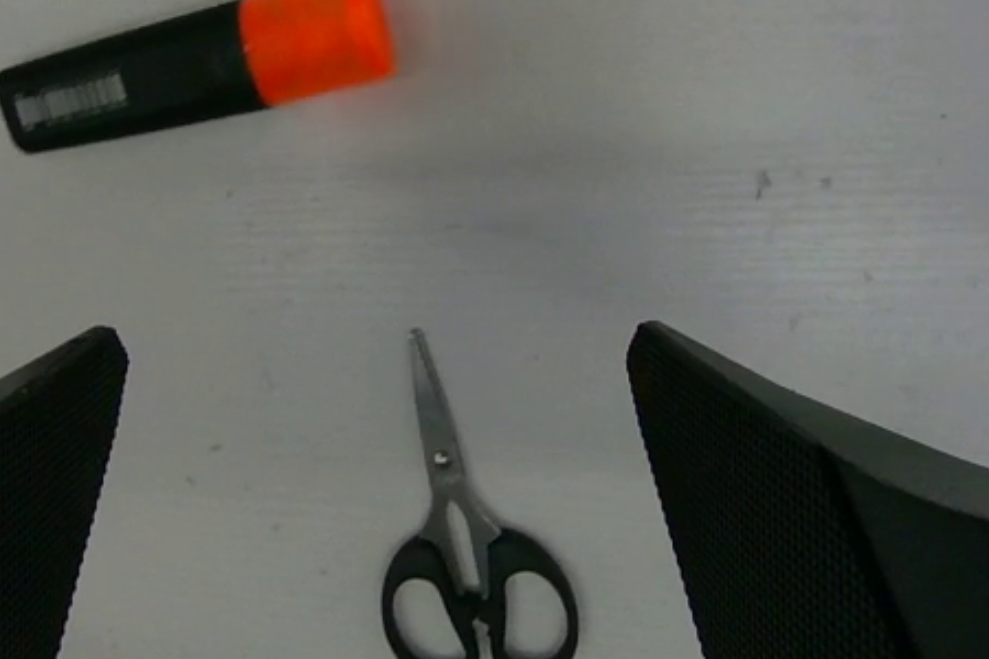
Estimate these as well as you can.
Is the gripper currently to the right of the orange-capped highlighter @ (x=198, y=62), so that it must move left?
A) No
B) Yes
B)
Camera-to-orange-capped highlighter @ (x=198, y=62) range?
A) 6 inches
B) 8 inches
B)
